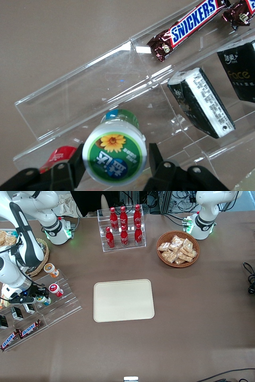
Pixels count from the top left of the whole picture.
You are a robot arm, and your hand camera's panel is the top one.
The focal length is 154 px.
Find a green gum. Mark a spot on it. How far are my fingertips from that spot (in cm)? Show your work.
Where the fingertips would meet: at (119, 148), depth ≈ 15.5 cm
Green gum: at (115, 155), depth ≈ 12.7 cm
Ahead = object depth - fingertip depth = 12.7 - 15.5 = -2.8 cm
Right of the fingertips ≈ -0.2 cm
Down from the fingertips ≈ -0.3 cm
Distance = √(ahead² + right² + down²) = √((-2.8)² + (-0.2)² + (-0.3)²) = 2.8 cm
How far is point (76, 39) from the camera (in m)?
0.286
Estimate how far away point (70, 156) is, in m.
0.189
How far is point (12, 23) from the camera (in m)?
0.283
